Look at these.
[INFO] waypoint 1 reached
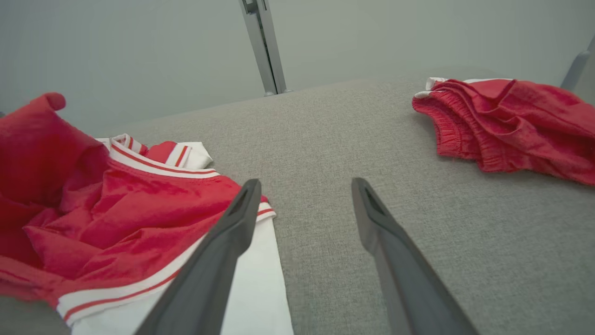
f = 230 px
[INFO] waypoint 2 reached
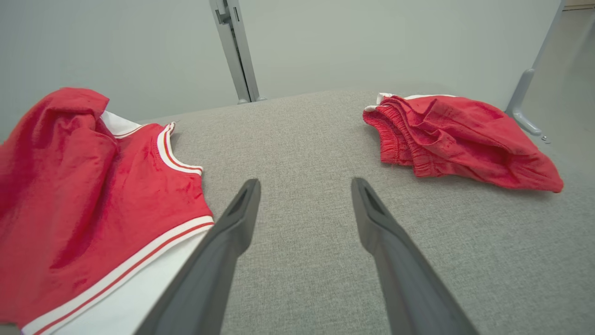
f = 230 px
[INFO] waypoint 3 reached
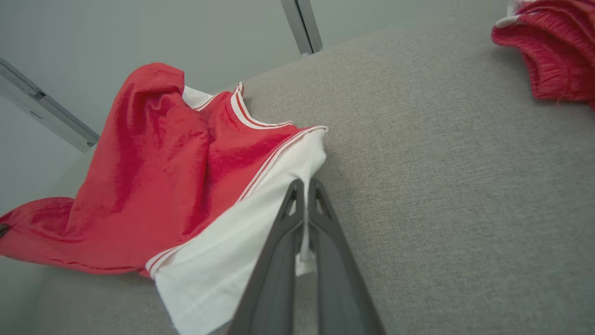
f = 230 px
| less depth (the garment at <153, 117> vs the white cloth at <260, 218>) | the white cloth |
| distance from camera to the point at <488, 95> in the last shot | 18.8 cm |
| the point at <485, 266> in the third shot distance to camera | 12.6 cm |
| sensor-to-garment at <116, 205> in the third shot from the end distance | 19.8 cm |
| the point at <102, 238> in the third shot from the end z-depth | 18.7 cm |
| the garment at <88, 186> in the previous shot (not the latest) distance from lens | 23.4 cm |
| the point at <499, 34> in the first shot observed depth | 65.1 cm |
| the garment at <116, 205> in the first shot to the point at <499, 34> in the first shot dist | 99.0 cm |
